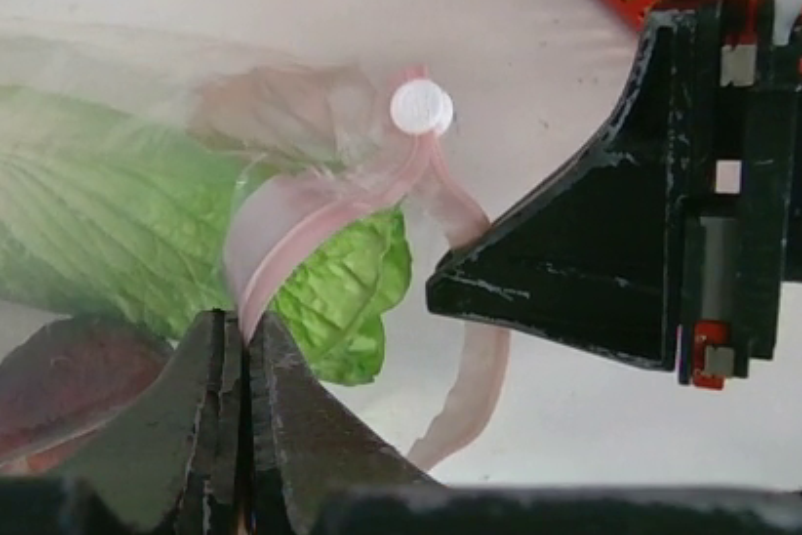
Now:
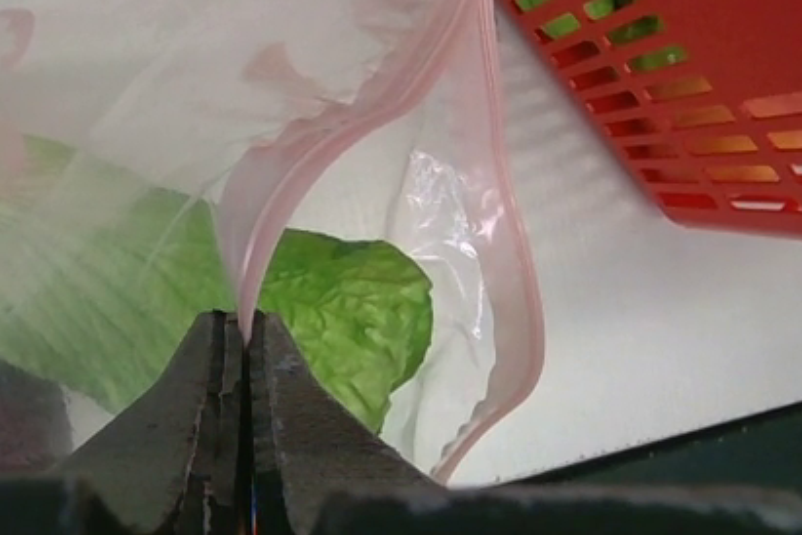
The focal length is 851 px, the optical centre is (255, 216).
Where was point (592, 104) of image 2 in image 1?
hidden
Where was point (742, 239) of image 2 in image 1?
hidden
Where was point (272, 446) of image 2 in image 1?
on the gripper
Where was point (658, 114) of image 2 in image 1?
hidden
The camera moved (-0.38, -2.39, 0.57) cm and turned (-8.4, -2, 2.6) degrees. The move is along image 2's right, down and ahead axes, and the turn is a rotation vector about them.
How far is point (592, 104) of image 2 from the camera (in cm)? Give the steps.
Same point in image 1: hidden, so can't triangulate
Estimated depth ≈ 39.5 cm
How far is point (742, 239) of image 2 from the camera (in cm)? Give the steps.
Same point in image 1: hidden, so can't triangulate
Estimated depth ≈ 42.7 cm
